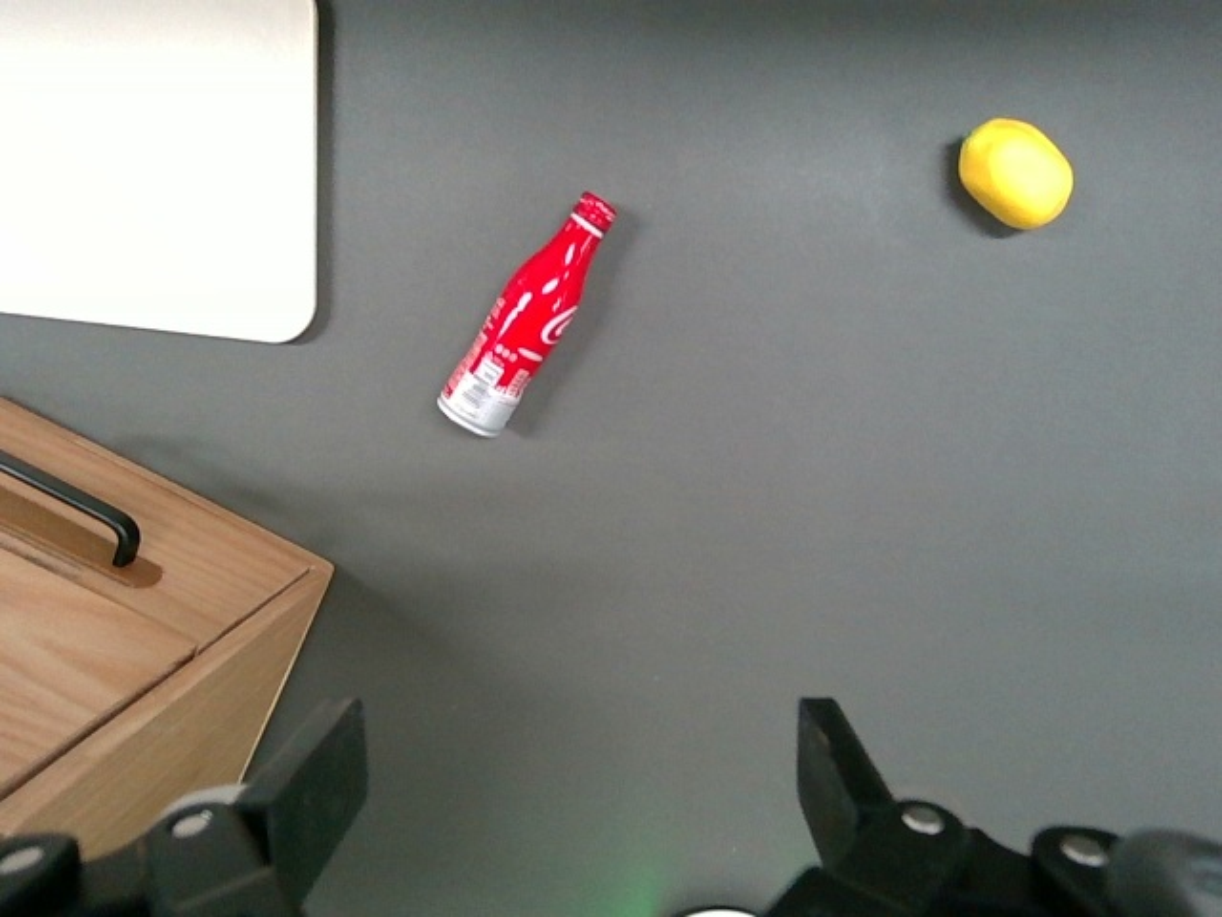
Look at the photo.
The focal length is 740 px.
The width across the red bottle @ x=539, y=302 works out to 49 mm.
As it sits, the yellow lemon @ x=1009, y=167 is 49 mm tall.
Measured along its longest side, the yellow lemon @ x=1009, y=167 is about 79 mm.
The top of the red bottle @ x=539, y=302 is 54 mm above the tabletop.
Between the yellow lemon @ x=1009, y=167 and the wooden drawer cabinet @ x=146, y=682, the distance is 611 mm.
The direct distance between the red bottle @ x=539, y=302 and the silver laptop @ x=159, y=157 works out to 317 mm.
